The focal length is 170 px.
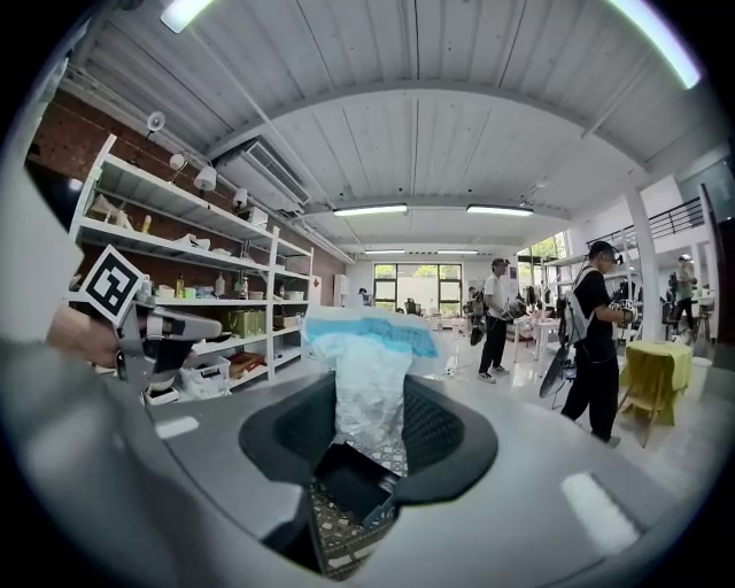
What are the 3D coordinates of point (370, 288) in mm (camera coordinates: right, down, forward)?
(11, -23, 5714)

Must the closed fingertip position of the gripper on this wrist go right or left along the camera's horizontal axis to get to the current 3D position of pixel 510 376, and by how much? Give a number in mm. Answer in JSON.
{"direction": "right", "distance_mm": 2006}

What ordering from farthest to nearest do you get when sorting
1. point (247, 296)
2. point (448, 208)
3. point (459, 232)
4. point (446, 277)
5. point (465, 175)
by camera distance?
point (446, 277)
point (459, 232)
point (448, 208)
point (465, 175)
point (247, 296)

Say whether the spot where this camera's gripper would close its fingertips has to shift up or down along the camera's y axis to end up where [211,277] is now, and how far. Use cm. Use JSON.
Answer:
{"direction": "up", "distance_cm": 20.6}

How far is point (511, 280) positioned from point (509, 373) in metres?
5.162

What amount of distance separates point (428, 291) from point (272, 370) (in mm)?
4758

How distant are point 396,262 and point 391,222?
185.2 cm

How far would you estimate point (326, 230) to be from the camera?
4447mm

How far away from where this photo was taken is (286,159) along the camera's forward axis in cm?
186.1

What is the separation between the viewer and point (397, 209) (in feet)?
8.373

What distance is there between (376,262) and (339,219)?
2.185m

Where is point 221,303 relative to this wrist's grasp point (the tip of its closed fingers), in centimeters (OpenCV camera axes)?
(-141.6, 8.4, 124.7)

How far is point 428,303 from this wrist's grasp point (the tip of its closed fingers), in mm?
5608

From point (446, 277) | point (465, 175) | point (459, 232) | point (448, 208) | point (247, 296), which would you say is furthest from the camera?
point (446, 277)

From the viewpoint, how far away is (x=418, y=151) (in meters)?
1.765

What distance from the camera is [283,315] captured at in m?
2.996

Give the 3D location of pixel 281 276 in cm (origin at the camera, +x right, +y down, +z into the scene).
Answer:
(-140.6, -21.3, 258.7)

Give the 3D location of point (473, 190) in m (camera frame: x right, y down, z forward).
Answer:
(1.696, -1.630, 2.361)

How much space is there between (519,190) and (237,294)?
4280 mm

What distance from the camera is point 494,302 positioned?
207.2 centimetres

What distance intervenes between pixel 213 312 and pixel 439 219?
4324 mm

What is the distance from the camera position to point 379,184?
8.240 feet

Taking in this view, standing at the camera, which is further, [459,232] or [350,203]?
[459,232]

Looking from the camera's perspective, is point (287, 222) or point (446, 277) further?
point (446, 277)

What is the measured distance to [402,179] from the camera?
2.360 meters

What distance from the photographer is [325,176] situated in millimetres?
2309

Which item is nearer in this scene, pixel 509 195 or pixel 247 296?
pixel 247 296
